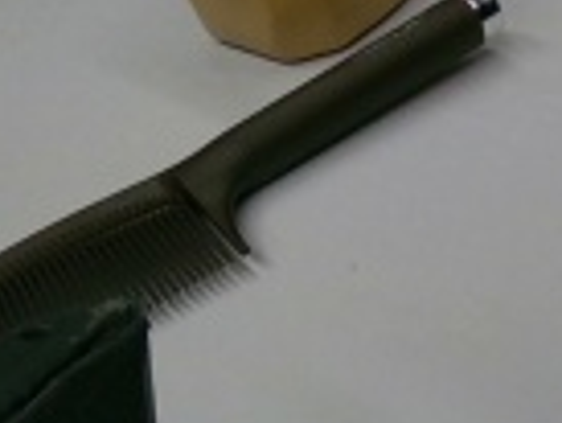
- From this vantage point, how far off is the comb seen at (186, 207)?
- 26.4 centimeters.
- Please tell me the depth of pixel (63, 326) as seen from the camera.
- 8.7 centimeters.
- I need to know: is pixel (387, 158) over 20 centimeters from the camera? Reply YES or NO.
- YES.
